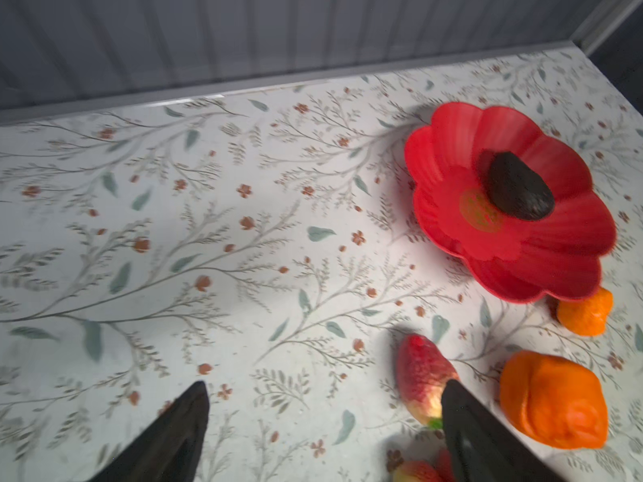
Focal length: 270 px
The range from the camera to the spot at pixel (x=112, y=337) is 9.6 inches.
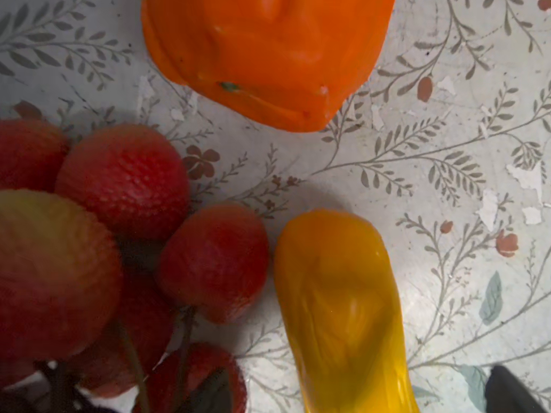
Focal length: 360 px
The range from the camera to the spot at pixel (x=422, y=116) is 6.0 inches.
